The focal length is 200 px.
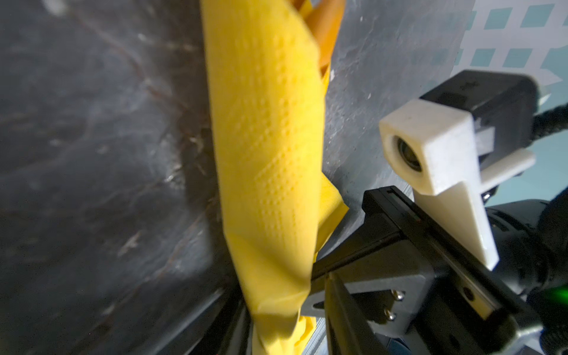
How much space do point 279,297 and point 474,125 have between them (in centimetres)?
9.4

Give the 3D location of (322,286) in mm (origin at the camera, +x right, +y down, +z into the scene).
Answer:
(20, 62, 115)

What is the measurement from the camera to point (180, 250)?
6.3 centimetres

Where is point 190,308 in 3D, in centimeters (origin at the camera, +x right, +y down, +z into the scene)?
(-3.7, 4.8, 7.4)

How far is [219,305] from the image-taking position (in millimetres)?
86

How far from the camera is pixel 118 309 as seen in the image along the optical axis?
0.055 metres

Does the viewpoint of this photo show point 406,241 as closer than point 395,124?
No

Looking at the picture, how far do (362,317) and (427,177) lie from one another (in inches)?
2.21

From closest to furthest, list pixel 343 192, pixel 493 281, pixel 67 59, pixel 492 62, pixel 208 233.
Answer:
pixel 67 59 < pixel 208 233 < pixel 493 281 < pixel 343 192 < pixel 492 62

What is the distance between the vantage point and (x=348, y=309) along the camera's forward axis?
6.8 cm

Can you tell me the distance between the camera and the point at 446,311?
0.352 ft

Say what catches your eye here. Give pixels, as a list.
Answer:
- utensils [326,27]
- napkin [270,153]

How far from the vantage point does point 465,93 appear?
0.079 meters

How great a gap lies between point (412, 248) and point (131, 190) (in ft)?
0.428

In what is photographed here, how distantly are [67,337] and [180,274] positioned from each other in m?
0.026

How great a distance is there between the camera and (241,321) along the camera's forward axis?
0.074m

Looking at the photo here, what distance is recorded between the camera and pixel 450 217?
0.352ft

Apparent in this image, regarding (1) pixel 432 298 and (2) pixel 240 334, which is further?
(1) pixel 432 298
